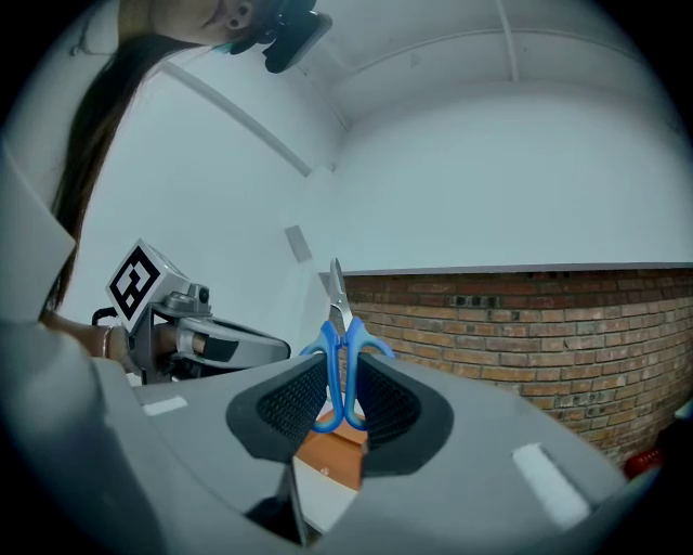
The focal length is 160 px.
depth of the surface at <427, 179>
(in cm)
Approximately 72.5 centimetres.
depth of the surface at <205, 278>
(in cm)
Approximately 63.0 centimetres.
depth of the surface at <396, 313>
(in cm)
Approximately 78.6 centimetres.
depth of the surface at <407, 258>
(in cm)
Approximately 68.3 centimetres.
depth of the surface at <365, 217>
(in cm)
Approximately 89.3 centimetres.
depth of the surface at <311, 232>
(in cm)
Approximately 95.6 centimetres.
